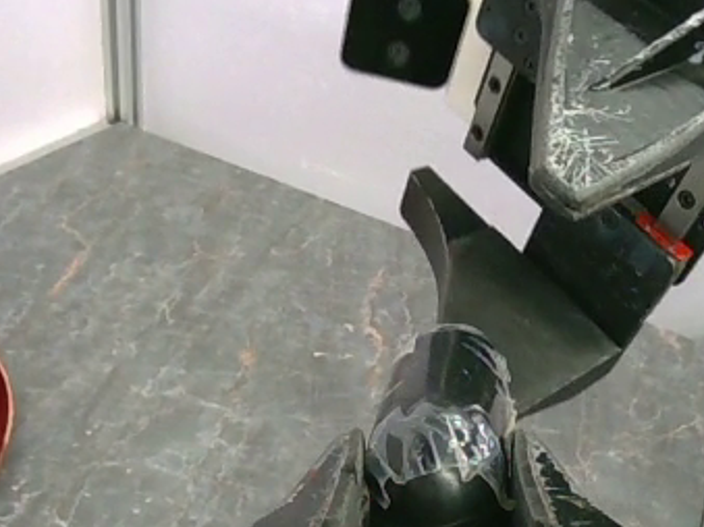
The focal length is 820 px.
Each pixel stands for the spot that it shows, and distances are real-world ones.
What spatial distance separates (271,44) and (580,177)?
30.37 inches

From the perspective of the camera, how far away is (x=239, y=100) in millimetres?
933

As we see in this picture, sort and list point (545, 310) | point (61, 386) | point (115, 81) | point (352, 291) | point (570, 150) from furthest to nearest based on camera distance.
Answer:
point (115, 81)
point (352, 291)
point (61, 386)
point (545, 310)
point (570, 150)

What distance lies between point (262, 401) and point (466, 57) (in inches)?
14.78

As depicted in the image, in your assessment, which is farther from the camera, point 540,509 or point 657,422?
point 657,422

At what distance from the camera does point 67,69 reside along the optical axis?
3.017ft

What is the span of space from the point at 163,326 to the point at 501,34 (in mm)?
472

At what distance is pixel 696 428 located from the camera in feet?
2.111

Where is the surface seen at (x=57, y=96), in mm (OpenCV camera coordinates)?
(-307, -173, 919)

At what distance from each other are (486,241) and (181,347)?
417mm

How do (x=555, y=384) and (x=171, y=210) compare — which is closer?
(x=555, y=384)

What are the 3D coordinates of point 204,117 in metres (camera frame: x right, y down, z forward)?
(-0.163, -0.163, 0.965)

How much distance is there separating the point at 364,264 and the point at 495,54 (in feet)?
1.707

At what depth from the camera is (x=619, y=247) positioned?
0.805 ft

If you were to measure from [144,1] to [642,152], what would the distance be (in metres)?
0.863

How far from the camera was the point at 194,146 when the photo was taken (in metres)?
0.987

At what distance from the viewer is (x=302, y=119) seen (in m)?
0.905

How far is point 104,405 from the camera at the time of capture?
1.922 ft

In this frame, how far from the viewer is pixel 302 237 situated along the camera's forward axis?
812 millimetres

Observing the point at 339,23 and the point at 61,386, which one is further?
the point at 339,23

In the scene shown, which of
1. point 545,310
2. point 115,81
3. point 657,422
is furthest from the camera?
point 115,81

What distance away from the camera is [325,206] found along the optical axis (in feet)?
2.857

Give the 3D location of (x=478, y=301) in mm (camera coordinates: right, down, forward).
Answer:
(40, 12, 255)
